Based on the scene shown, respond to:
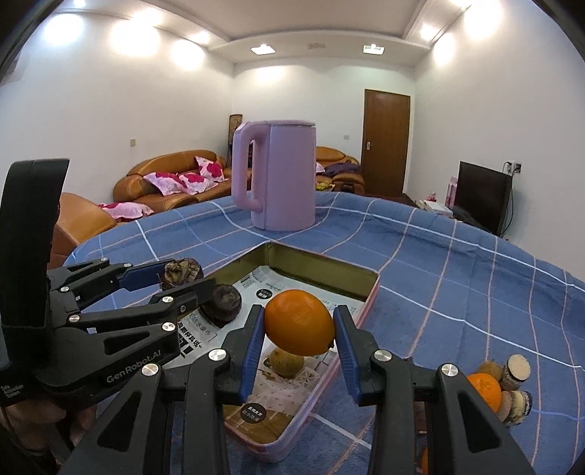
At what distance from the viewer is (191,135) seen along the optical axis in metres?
3.15

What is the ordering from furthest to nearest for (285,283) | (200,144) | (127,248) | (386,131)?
(386,131)
(200,144)
(127,248)
(285,283)

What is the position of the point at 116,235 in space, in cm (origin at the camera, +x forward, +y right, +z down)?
(35.1, -34.1, -0.9)

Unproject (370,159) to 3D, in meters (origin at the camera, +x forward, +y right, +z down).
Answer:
(4.005, 1.456, -1.483)

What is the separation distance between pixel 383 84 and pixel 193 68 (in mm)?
3340

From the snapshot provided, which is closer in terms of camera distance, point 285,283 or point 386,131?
point 285,283

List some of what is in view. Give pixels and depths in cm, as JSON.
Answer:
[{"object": "pink kettle", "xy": [284, 177], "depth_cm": 41.7}, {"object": "small yellow-brown fruit", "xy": [284, 362], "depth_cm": 15.6}, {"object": "orange", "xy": [299, 323], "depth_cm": 10.3}]

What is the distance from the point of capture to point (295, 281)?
11.42 inches

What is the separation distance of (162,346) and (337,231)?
39.2 centimetres

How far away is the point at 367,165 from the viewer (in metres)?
4.05

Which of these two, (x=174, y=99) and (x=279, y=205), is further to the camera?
(x=174, y=99)

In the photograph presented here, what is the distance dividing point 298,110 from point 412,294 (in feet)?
14.43

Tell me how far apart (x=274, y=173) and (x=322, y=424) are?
38.6 cm

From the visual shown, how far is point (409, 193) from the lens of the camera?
3838 millimetres

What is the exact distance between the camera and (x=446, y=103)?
2.05 meters

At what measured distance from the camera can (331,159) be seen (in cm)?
377.8

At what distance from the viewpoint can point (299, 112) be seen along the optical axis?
3.89 meters

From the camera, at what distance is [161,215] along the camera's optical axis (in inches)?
16.78
